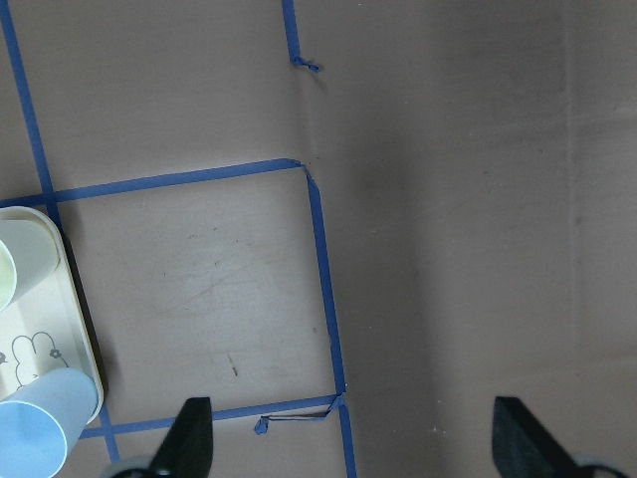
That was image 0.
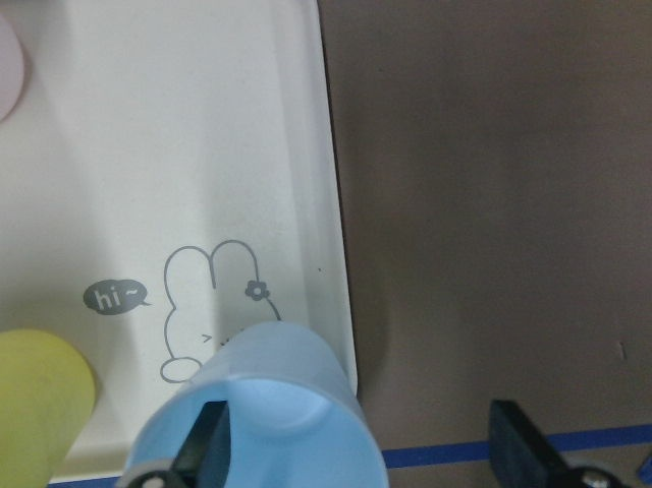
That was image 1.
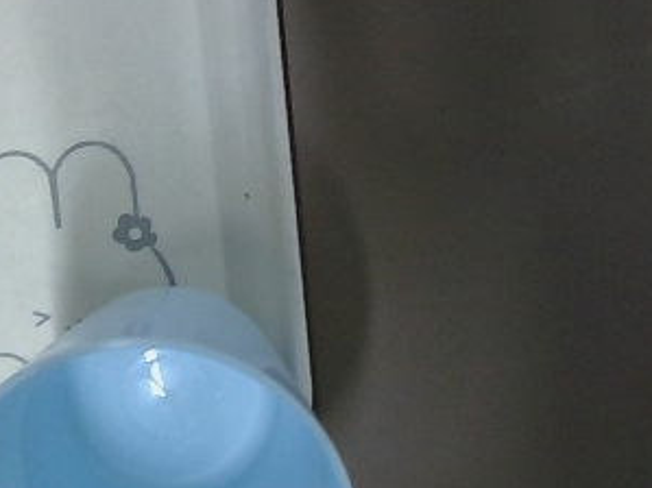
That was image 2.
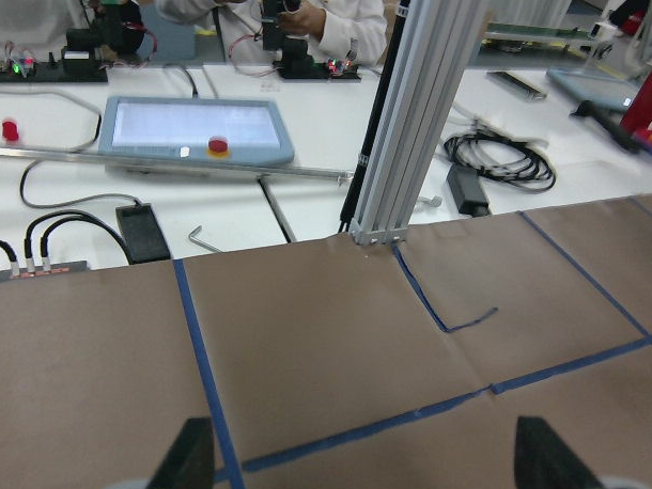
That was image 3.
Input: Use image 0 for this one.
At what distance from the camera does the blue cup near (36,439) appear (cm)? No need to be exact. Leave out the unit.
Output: 42
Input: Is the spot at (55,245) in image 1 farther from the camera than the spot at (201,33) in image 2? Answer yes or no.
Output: no
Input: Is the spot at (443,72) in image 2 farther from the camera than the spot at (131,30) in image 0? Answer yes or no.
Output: no
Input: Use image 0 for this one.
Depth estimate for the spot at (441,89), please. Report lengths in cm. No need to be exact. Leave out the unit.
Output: 41
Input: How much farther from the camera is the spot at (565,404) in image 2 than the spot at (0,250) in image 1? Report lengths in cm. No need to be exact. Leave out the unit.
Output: 7
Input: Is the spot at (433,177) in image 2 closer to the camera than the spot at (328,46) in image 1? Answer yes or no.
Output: no
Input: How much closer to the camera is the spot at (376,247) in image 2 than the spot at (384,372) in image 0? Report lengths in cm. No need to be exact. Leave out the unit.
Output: 20
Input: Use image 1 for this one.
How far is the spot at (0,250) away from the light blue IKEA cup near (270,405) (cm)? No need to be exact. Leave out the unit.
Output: 14
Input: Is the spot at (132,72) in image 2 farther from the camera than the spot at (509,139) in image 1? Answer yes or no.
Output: yes
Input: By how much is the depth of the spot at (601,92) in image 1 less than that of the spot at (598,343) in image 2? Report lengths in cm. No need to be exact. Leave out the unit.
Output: 7
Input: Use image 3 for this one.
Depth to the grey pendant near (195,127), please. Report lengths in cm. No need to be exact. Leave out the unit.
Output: 82
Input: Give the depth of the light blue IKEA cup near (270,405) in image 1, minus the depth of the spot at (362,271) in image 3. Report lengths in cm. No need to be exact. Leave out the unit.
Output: -34
